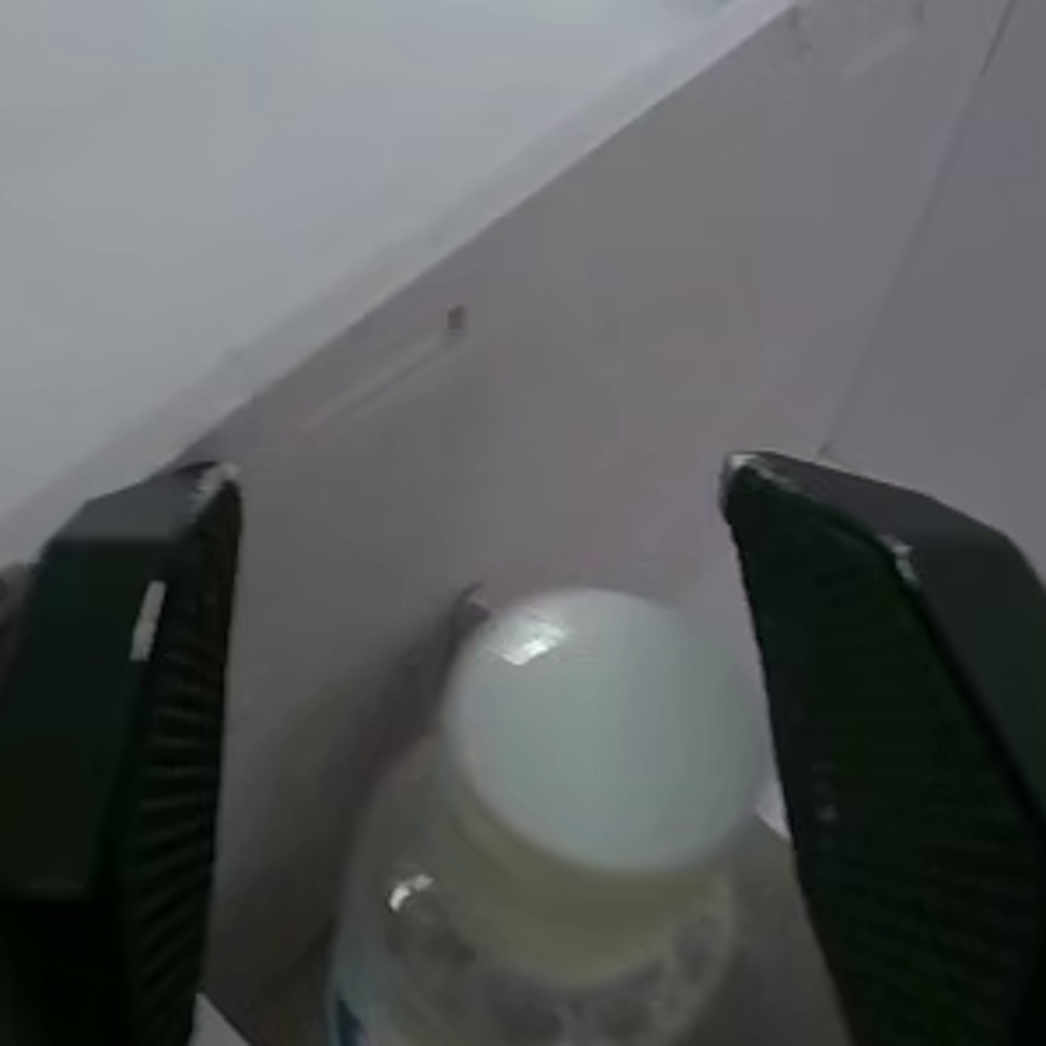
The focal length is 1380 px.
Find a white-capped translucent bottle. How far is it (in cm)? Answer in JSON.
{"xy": [523, 893], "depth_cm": 10.8}
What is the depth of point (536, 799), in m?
0.103
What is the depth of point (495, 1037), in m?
0.118
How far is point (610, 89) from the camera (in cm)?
14.4
